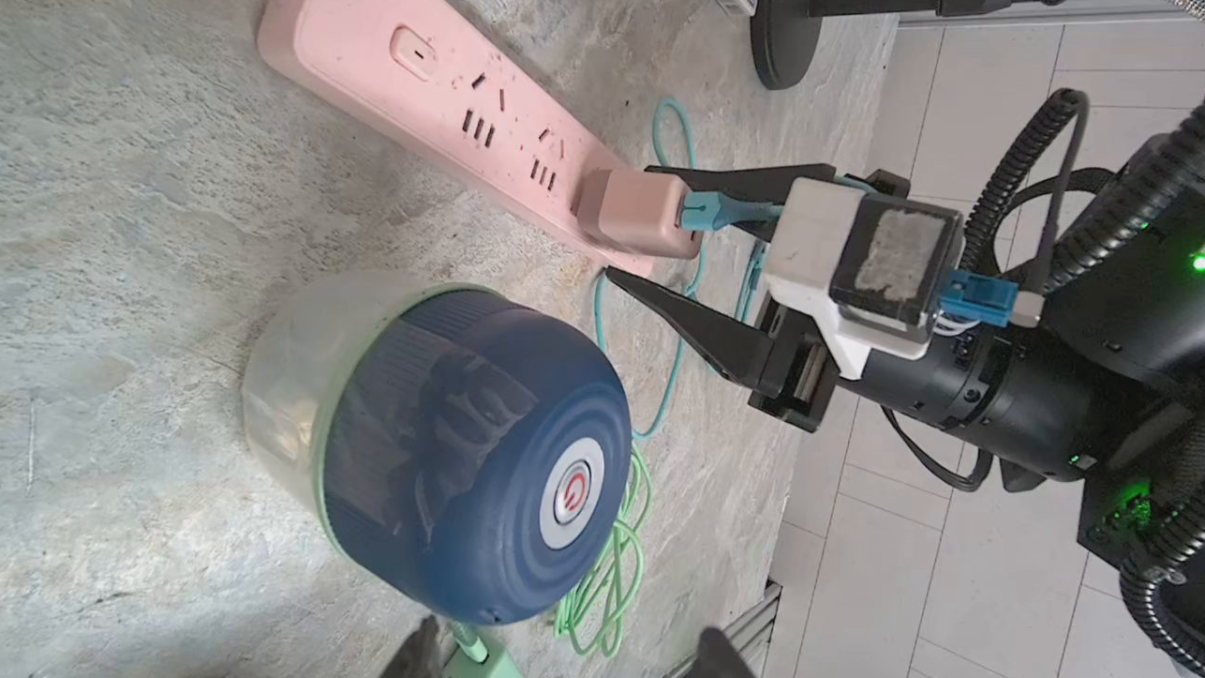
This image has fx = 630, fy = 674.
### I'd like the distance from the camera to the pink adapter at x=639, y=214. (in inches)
10.4in.

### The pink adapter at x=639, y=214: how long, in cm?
4.8cm.

